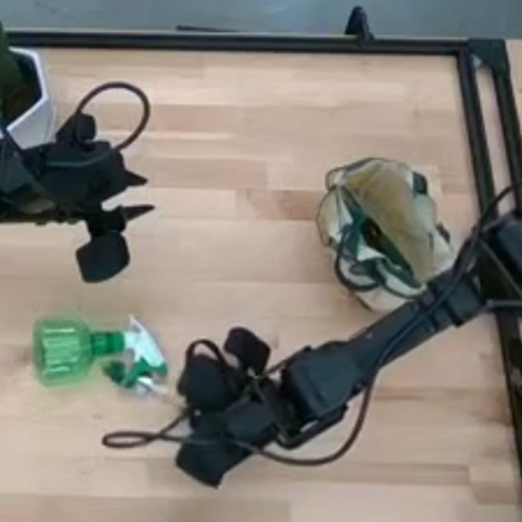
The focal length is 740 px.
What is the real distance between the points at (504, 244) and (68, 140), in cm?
47.9
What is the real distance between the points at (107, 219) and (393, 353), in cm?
33.0
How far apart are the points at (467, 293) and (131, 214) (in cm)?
37.4
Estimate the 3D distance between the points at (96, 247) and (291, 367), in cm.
24.4
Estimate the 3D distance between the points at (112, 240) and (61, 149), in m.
0.133
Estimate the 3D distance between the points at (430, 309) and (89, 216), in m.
0.374
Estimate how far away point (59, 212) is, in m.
0.803
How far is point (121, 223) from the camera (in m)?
0.830
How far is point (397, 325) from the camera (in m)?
0.708
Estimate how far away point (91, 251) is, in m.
0.819
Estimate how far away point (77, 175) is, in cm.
73.0
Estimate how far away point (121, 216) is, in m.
0.831
